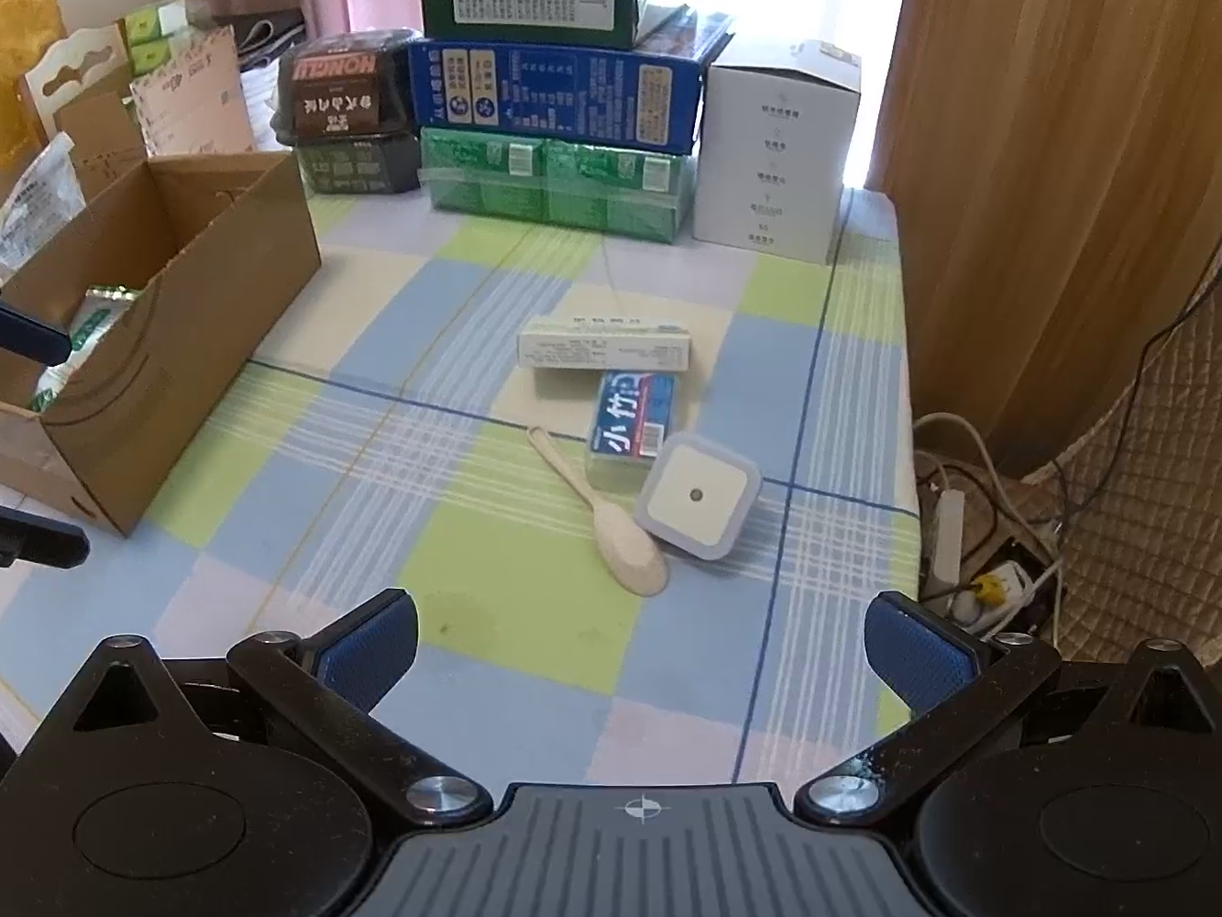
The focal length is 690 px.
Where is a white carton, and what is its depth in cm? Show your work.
Pixel: (606, 346)
Edge pixels: (516, 340), (690, 346)
Apparent size = sqrt((690 - 516)^2 + (346 - 340)^2) = 174 px
Real size ≈ 12.4 cm
Distance = focal length * real size / apparent size = 690 * 12.4 / 174 = 49.2 cm
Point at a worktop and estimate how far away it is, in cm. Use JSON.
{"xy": [498, 623], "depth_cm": 38.7}
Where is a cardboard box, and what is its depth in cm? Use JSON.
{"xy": [184, 312], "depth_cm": 43.1}
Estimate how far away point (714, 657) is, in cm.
37.8
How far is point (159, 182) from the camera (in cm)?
55.8
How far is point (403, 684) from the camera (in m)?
0.35
